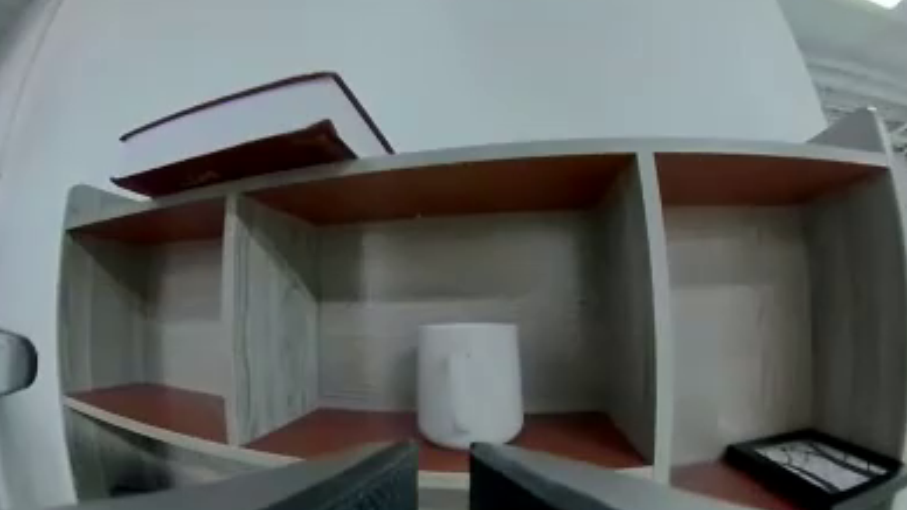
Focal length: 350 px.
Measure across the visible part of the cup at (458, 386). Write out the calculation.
True size ≈ 7.7 cm
Edge pixels: (417, 386), (520, 386)
Size in the image = 520 − 417 = 103 px
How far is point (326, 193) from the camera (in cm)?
27.2
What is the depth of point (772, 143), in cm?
19.3
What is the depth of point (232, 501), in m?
0.060
